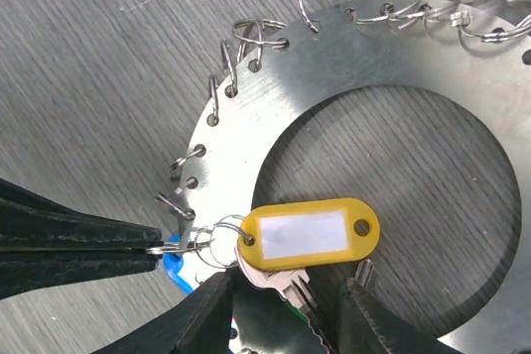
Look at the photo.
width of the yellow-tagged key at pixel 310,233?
Somewhere near 2.2 centimeters.
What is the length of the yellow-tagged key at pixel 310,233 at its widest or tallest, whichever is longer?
Somewhere around 4.8 centimeters.
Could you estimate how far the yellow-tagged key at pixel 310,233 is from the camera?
Its depth is about 14.3 centimeters.
